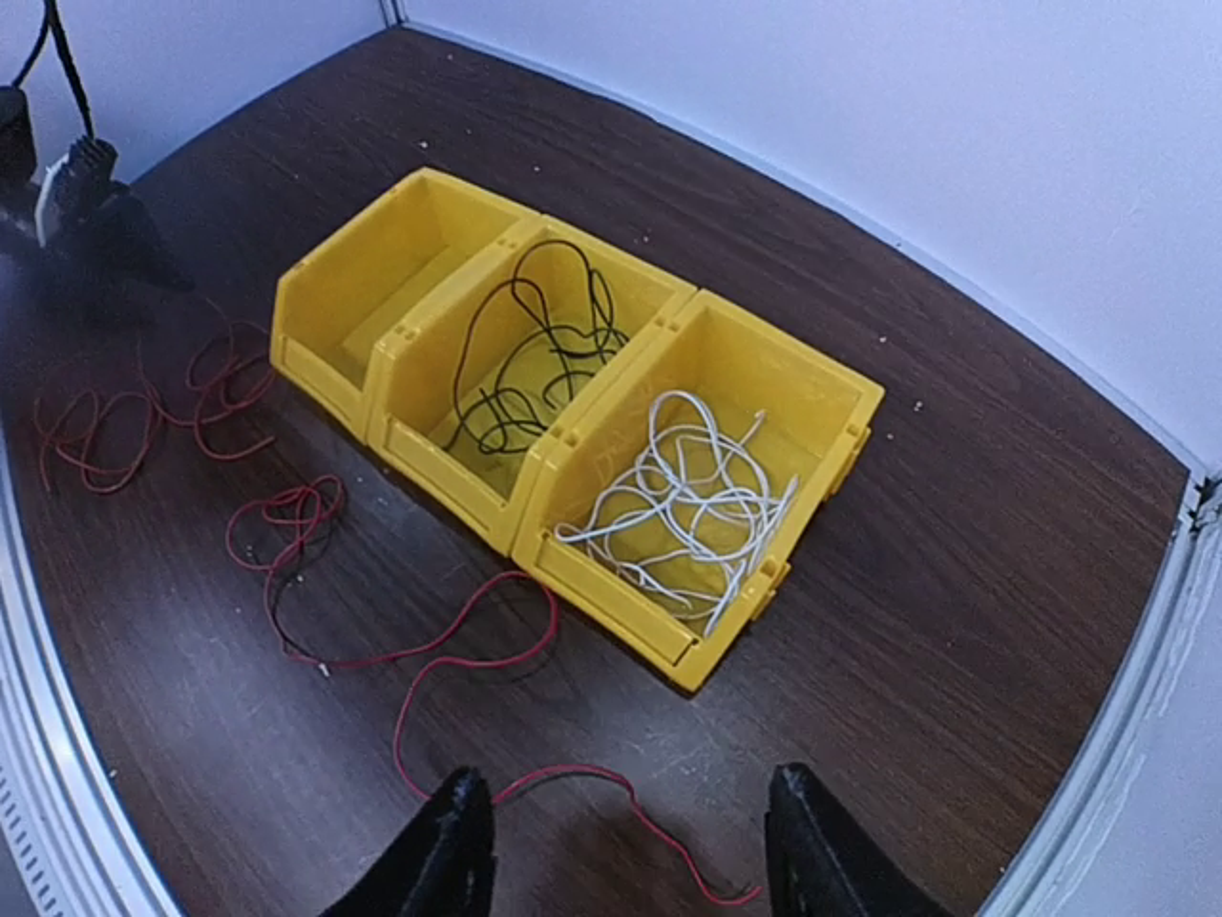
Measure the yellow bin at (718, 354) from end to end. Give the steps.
Real span ≈ 18.1 cm
Edge pixels: (600, 621), (777, 331)
Span in pixels = √((777 - 600)² + (621 - 331)²) = 340 px
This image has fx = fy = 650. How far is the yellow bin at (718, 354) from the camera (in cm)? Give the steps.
Distance = focal length · real span / span in pixels = 650 · 18.1 / 340 = 34.6 cm
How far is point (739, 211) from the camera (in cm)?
51.2
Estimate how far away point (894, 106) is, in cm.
42.7
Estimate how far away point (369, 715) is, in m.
0.325
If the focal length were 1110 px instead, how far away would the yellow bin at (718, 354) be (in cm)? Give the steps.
Distance = focal length · real span / span in pixels = 1110 · 18.1 / 340 = 59.1 cm
